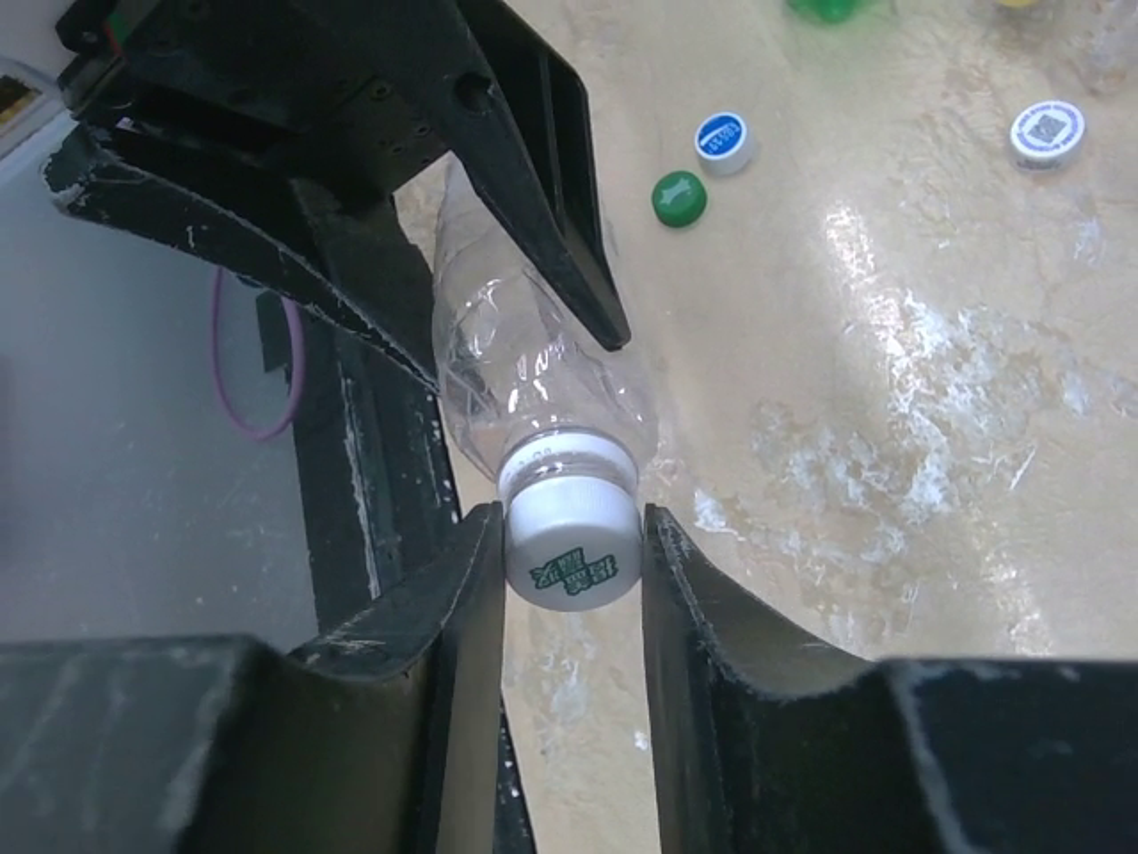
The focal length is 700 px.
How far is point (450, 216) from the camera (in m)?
0.206
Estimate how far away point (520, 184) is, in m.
0.163
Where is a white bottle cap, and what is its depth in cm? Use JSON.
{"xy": [724, 143], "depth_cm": 37.9}
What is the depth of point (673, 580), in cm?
10.0
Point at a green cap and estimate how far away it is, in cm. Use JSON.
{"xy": [678, 194], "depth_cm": 38.6}
